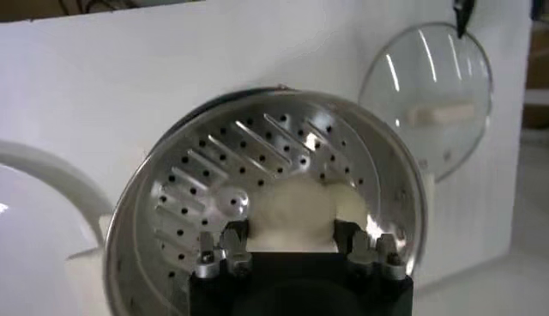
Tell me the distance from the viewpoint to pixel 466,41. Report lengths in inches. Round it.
It's about 20 in away.
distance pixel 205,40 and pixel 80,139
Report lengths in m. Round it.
About 0.22 m, straight-line.
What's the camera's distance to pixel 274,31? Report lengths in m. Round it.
0.42 m from the camera.
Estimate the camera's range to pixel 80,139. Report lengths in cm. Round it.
Maybe 38 cm.
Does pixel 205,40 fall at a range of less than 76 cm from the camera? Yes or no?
Yes.
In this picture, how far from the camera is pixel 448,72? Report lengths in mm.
Estimated at 516 mm.
